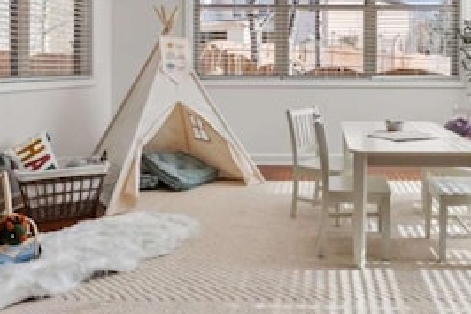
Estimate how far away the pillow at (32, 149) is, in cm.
395.5
